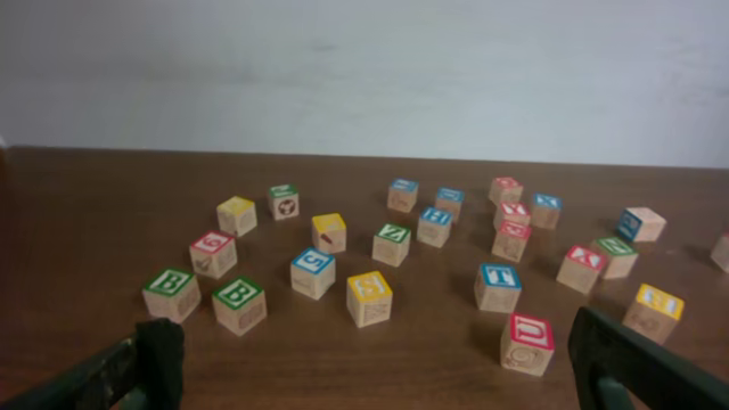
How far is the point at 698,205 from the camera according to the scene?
0.529m

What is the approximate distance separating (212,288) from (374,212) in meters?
0.212

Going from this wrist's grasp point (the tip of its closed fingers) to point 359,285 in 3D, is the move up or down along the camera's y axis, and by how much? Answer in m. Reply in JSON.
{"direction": "down", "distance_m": 0.033}

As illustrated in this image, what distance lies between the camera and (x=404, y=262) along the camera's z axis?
39.1cm

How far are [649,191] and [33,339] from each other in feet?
2.483

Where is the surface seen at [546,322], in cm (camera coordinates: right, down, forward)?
(14.1, 9.1, 28.6)

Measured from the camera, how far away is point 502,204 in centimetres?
44.4

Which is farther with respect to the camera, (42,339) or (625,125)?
(625,125)

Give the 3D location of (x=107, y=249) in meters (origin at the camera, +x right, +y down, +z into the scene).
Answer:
(-0.271, 0.047, 0.387)

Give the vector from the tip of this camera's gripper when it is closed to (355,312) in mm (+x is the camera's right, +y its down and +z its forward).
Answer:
(-7, 56, 214)

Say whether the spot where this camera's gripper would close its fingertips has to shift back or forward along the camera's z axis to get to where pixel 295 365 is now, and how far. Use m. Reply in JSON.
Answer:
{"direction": "forward", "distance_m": 0.183}

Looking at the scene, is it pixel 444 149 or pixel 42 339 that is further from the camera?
pixel 444 149

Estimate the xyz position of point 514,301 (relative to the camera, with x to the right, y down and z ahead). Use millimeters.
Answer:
(132, 85, 326)

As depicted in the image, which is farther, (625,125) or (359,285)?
(625,125)

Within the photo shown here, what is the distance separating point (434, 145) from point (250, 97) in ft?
1.002

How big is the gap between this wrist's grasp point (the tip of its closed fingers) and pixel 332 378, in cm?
20.0

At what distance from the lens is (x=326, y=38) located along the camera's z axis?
53.2 cm

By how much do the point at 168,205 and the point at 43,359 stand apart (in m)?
0.226

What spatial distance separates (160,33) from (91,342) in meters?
0.434

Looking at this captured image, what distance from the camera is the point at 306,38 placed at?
1.745ft

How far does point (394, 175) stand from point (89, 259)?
0.392 meters

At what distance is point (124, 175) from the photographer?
530mm

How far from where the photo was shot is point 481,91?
0.575 meters

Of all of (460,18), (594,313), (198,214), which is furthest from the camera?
(460,18)

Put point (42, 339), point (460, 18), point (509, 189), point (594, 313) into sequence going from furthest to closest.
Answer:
1. point (460, 18)
2. point (509, 189)
3. point (42, 339)
4. point (594, 313)

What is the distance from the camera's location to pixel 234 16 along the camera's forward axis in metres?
0.516

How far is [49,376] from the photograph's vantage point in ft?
0.858
